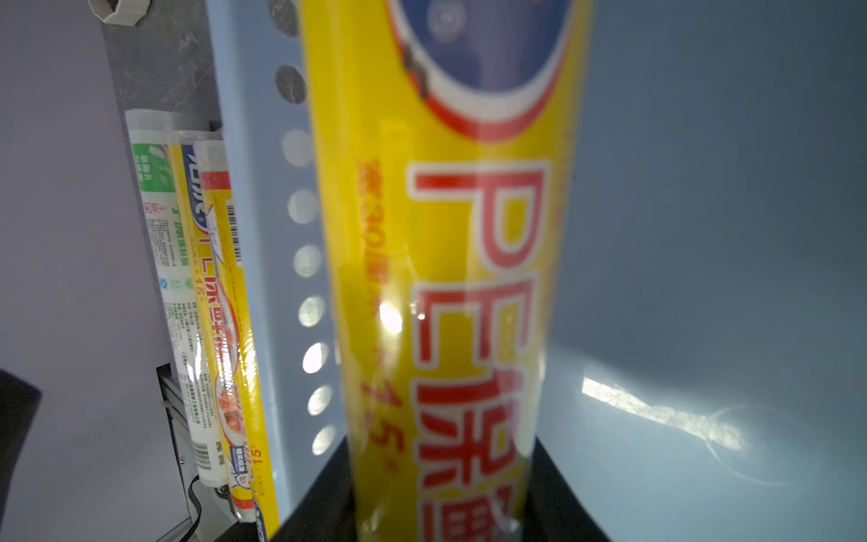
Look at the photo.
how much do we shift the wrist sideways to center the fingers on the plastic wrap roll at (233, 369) left: 13.8cm
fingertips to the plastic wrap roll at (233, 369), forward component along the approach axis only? 8.8cm
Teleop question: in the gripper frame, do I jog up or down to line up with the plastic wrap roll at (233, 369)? down
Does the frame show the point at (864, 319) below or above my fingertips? above
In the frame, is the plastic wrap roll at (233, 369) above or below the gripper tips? above
